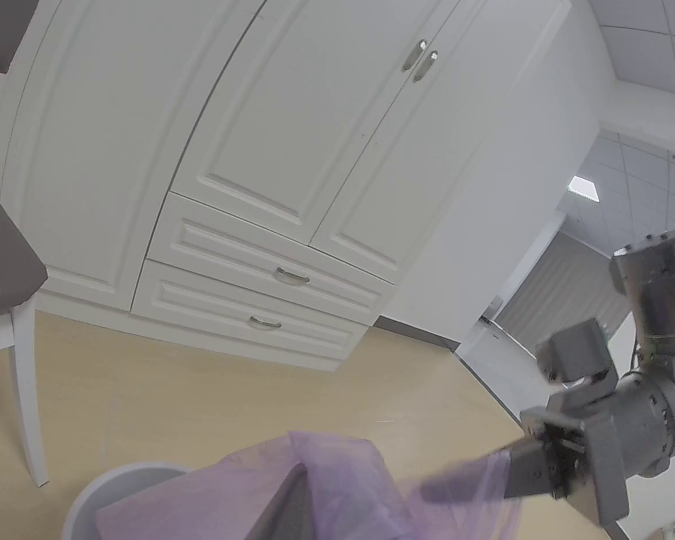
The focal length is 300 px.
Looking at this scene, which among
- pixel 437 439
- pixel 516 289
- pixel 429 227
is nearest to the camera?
pixel 429 227

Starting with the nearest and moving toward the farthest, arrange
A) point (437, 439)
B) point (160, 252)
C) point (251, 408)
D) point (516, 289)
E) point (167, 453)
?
point (167, 453) < point (160, 252) < point (251, 408) < point (437, 439) < point (516, 289)

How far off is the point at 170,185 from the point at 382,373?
122.4 centimetres

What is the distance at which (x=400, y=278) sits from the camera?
1.064 m

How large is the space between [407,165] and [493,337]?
5.198 meters

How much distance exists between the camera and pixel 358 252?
0.940 meters

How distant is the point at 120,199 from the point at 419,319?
1.966 meters

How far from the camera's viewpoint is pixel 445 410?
141.3 cm

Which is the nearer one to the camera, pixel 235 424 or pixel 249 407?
pixel 235 424

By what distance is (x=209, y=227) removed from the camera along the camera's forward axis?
0.714m

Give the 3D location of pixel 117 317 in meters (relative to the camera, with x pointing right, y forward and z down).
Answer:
(-0.625, 0.716, 0.118)

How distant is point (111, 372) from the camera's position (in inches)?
23.77

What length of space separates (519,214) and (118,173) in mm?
2358

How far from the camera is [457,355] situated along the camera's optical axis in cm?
251.2

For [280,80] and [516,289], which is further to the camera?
[516,289]

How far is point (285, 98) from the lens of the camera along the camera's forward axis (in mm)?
655

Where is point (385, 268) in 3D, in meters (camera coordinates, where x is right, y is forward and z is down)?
(0.162, 1.018, -0.006)

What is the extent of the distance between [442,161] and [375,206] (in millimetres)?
268

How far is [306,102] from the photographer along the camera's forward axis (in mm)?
676

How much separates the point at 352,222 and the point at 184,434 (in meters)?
0.722

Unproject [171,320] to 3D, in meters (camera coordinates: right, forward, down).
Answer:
(-0.482, 0.788, 0.137)

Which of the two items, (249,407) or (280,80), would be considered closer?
(280,80)

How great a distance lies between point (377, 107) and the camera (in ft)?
2.457
